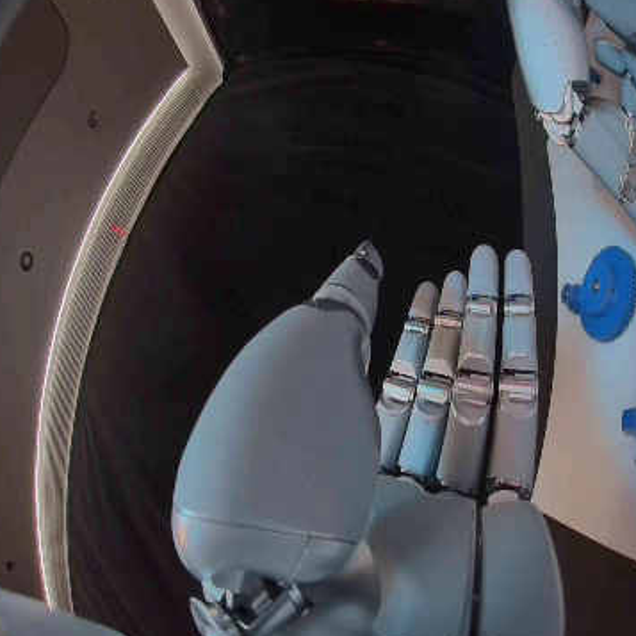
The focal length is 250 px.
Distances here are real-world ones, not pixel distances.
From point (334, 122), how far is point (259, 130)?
1.083 ft

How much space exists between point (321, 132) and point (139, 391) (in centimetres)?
99.5

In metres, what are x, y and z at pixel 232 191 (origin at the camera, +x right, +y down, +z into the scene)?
(-0.325, -0.377, 0.839)

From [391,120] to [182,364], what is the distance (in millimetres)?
963

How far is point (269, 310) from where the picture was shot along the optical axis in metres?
0.66

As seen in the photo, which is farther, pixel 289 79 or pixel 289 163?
pixel 289 79

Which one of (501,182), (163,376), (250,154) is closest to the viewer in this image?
(501,182)

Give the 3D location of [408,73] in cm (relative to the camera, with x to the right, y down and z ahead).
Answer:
(35.5, -83.9, 78.2)

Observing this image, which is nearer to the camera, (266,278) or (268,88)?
(266,278)

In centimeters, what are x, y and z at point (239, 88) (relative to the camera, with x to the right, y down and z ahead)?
(-46.9, -103.6, 111.4)

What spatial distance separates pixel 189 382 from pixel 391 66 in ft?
4.15

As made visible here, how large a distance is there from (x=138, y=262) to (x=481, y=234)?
4.260ft

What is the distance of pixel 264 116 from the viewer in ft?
3.07

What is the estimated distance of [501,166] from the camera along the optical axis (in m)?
0.57

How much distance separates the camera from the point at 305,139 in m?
0.81

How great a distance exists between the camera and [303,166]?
77.3cm

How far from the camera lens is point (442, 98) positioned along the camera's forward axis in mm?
698

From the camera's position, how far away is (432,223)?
0.59 m

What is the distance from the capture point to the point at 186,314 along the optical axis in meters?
0.75

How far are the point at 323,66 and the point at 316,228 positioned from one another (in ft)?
2.68

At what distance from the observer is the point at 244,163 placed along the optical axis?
86.9cm

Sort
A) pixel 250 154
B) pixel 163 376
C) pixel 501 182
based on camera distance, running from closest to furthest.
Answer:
pixel 501 182, pixel 163 376, pixel 250 154

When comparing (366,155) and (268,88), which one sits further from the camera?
(268,88)
